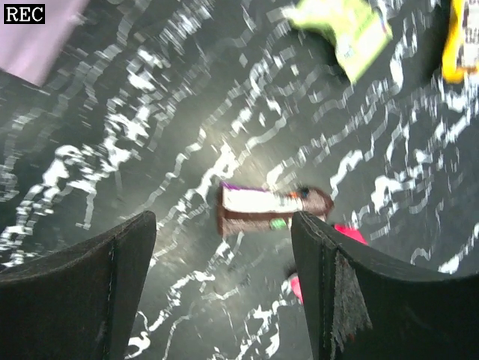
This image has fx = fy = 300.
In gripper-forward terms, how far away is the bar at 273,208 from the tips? 9.0 centimetres
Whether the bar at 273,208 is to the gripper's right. Yep
